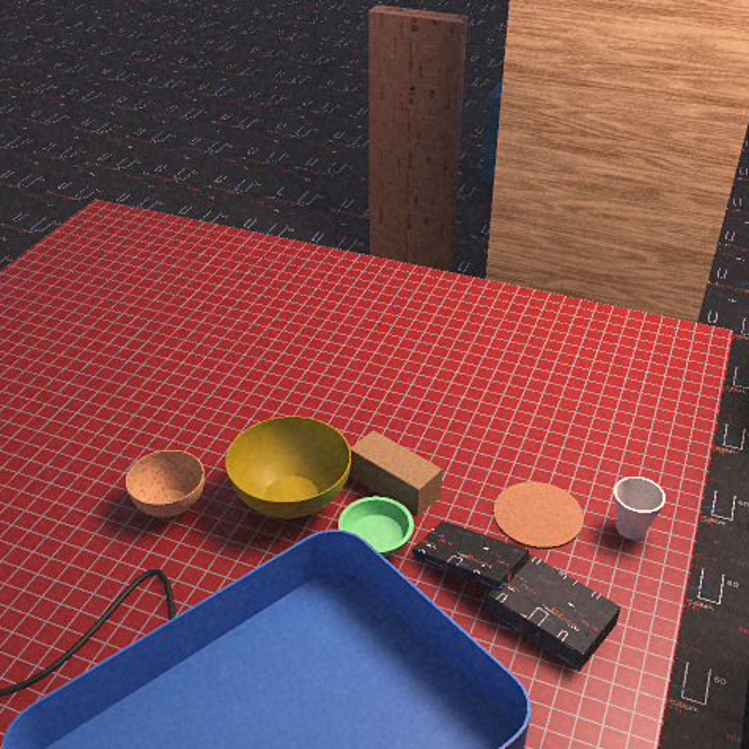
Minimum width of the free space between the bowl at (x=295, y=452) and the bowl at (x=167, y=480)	1.1 inches
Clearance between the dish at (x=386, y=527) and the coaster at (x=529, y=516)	3.8 inches
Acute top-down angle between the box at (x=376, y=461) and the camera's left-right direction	40°
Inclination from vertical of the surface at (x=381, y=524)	89°
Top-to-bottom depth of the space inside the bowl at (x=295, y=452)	2.4 inches
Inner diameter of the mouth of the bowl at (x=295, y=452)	5.4 inches
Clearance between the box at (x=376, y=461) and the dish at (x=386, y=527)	0.5 inches
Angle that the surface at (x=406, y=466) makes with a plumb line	90°
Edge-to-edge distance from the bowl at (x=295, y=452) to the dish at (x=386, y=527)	0.6 inches
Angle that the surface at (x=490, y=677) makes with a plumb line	0°
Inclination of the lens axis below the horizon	38°
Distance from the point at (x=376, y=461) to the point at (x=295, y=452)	4.2 inches
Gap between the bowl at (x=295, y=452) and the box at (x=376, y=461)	0.3 inches
